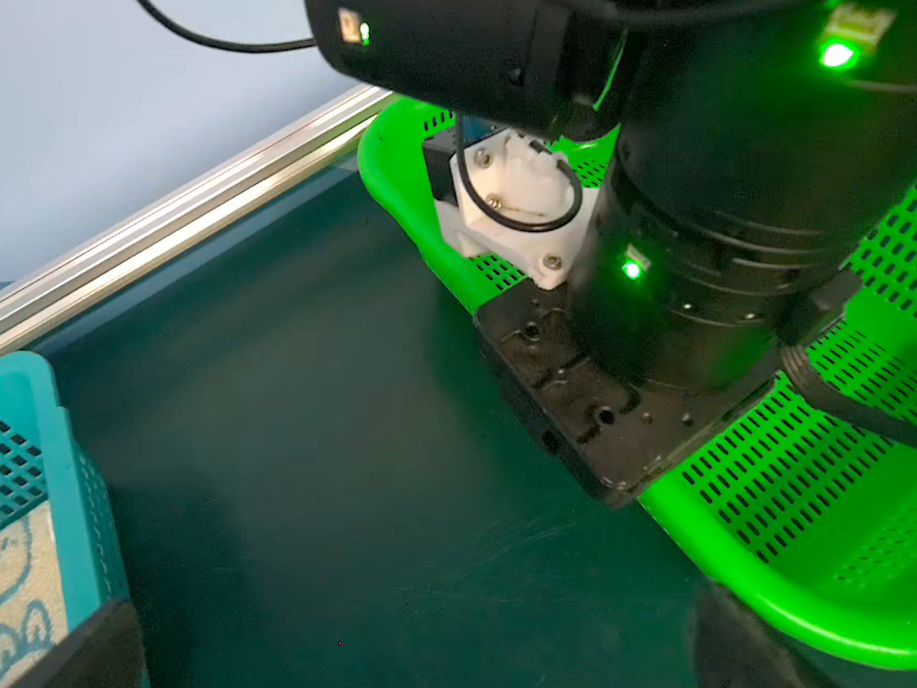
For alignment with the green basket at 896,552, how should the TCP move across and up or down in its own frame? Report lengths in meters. right 0.226 meters and down 0.137 meters
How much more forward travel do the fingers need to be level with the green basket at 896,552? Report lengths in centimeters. 10.6 centimeters
